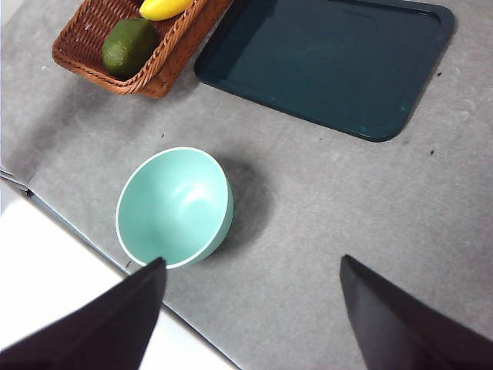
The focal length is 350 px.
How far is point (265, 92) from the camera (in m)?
0.40
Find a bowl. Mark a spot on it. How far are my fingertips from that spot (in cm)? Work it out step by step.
Where the fingertips would meet: at (255, 267), depth ≈ 12.3 cm
Bowl: at (176, 206), depth ≈ 38.3 cm
Forward = object depth − fingertip depth = 38.3 − 12.3 = 26.0 cm
Right of the fingertips ≈ -8.6 cm
Down from the fingertips ≈ -0.4 cm
Straight-line distance = √(forward² + right² + down²) = √(26.0² + (-8.6)² + (-0.4)²) = 27.4 cm
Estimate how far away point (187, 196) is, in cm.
38.7
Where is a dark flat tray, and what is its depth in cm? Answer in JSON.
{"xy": [331, 62], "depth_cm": 38.3}
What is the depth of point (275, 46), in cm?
41.8
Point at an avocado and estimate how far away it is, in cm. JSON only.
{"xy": [129, 45], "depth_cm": 44.0}
